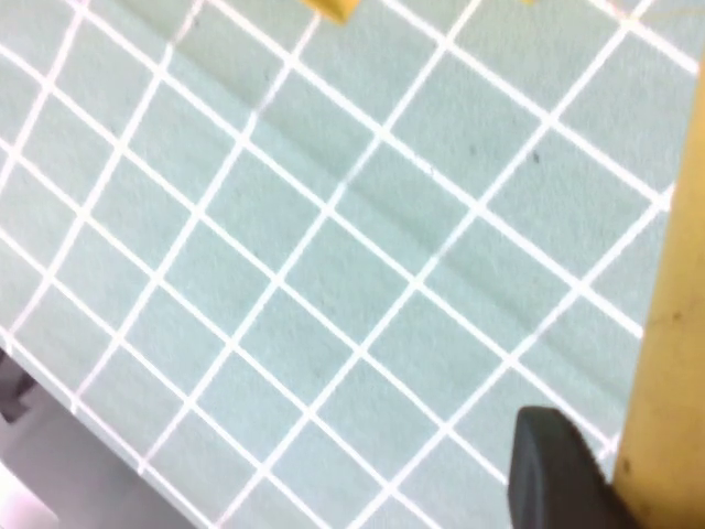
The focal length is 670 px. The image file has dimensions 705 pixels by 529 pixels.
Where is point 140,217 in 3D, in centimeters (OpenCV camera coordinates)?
(-9.8, -2.9, 31.3)

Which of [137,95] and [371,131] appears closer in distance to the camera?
[371,131]

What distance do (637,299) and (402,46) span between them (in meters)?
0.127

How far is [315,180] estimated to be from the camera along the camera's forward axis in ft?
0.908

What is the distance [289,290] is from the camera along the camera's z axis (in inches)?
11.52

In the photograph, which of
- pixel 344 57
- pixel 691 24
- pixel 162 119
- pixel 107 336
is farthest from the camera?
pixel 107 336

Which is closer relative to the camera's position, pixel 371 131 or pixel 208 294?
pixel 371 131

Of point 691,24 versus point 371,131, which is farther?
point 371,131

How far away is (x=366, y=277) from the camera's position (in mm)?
278

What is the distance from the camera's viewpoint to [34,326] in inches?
13.88

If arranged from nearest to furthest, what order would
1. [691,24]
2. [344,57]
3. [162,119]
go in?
[691,24]
[344,57]
[162,119]

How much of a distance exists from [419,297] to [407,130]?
2.61 inches

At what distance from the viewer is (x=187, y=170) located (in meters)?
0.298

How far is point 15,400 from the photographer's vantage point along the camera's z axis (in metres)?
0.375

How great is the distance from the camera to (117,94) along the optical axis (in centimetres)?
30.2

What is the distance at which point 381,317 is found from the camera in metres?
0.280

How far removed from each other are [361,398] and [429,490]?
49 mm

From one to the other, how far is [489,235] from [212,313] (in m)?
0.134

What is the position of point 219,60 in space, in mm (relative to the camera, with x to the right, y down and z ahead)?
(-54, -92, 281)

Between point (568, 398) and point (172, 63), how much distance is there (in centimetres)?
21.4

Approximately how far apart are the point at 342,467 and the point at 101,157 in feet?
0.596

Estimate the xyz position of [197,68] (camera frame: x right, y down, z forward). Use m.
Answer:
(-0.065, -0.089, 0.285)

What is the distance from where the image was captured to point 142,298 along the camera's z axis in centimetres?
32.3
